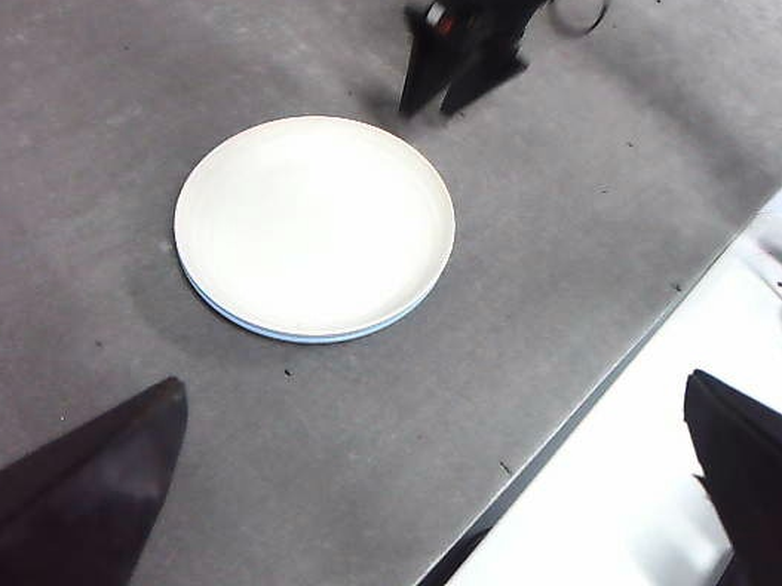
how wide the white plate at <313, 223> is (millimetres)? -> approx. 207 millimeters
What's the z-distance of the white plate at <313, 223> from the camera (millimetres)? -> approx. 517 millimeters
How far is it from the white plate at <313, 223> over to the blue plate at <296, 330> (millimetres)? -> approx. 91 millimeters
